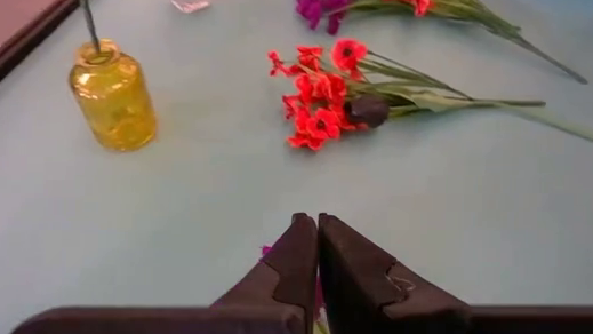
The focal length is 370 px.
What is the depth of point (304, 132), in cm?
38.3
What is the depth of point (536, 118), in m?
0.436
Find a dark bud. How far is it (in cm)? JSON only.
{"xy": [368, 109], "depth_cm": 37.3}
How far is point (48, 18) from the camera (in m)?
0.452
